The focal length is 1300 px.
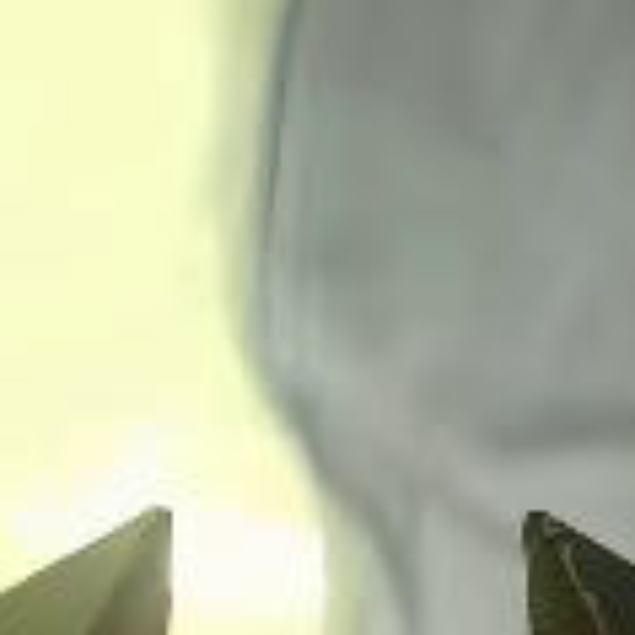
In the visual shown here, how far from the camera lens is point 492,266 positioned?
0.263 meters

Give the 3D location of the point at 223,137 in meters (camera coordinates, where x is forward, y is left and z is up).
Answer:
(0.227, 0.016, 0.031)

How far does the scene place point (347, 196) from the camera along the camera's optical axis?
242 mm

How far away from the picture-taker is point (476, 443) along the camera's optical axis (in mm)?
284

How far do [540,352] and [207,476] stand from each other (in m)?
0.077

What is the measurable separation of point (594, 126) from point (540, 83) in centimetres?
1.7

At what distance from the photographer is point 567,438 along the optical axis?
0.295 m

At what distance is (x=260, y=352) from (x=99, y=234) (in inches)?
1.64

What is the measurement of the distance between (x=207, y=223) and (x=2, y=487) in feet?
0.203

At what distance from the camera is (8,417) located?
23.4cm

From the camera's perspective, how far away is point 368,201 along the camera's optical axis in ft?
0.802

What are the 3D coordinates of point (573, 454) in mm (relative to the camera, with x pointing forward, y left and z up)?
(298, -59, -32)

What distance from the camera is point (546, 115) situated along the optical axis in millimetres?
252

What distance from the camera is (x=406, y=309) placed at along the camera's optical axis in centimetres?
25.9

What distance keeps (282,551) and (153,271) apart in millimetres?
75

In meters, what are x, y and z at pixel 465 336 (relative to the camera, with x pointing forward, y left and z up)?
(0.269, -0.031, -0.004)

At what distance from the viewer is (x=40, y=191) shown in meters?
0.218

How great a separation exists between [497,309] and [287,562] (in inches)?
2.77
